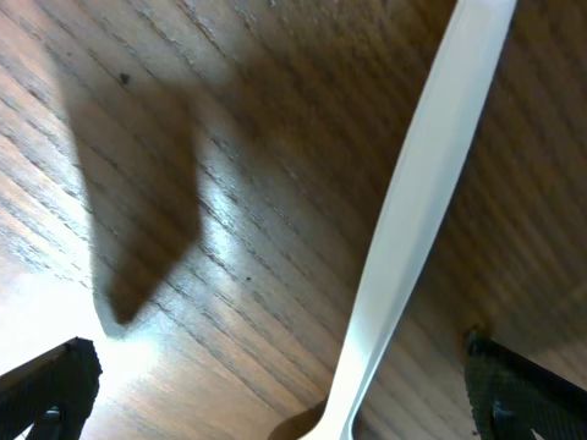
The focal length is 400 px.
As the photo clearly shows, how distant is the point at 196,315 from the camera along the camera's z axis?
3.79 inches

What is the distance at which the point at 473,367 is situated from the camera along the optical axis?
0.093m

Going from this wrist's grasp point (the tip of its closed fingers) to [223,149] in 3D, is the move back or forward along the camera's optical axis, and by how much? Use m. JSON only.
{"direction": "back", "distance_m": 0.020}

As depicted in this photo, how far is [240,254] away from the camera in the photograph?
3.41 inches

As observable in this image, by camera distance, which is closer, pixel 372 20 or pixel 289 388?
pixel 372 20

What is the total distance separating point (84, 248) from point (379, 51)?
0.241ft

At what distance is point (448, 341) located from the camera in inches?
3.81

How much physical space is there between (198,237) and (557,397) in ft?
0.234

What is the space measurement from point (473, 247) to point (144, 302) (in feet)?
0.248

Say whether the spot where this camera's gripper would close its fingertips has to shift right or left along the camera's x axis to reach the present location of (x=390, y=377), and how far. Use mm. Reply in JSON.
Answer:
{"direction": "right", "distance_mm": 30}

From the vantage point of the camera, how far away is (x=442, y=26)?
2.48 inches

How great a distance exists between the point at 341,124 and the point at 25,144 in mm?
62

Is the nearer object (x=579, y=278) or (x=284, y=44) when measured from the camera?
(x=284, y=44)

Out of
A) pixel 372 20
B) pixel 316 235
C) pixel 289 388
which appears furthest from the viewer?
pixel 289 388

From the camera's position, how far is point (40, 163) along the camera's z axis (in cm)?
7.7

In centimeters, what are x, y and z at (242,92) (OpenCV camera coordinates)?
(-0.9, -2.2, 6.9)

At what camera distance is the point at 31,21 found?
2.54 inches

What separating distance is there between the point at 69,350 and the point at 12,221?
3.1cm

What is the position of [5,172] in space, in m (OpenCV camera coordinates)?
(-0.059, -0.010, 0.079)

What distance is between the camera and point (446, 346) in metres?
0.097

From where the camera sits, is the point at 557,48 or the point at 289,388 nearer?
the point at 557,48

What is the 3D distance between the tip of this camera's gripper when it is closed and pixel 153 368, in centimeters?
3.6

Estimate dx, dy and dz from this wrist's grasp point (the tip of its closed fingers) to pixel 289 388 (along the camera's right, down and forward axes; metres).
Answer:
(0.004, 0.012, 0.013)

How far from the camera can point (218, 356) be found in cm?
10.3

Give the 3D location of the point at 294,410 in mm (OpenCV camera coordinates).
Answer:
(0, 54, 113)

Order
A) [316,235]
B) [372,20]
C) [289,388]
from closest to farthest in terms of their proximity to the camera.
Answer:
1. [372,20]
2. [316,235]
3. [289,388]

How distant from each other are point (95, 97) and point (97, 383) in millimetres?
69
